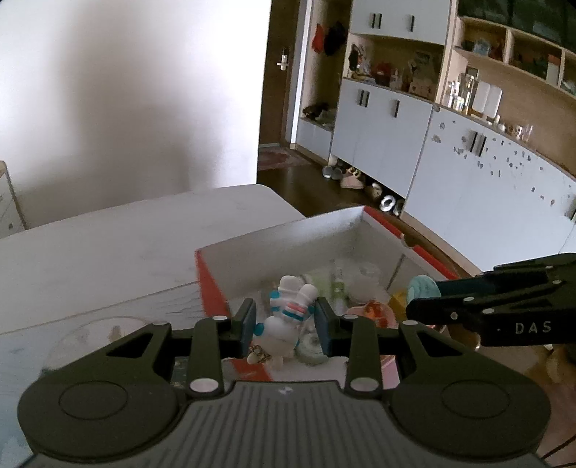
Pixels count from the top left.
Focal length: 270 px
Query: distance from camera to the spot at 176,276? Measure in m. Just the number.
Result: 0.410
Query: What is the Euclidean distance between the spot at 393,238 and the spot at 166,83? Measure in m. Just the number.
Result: 1.079
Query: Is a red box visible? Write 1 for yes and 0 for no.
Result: 1
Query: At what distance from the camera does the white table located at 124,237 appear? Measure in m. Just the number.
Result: 0.466
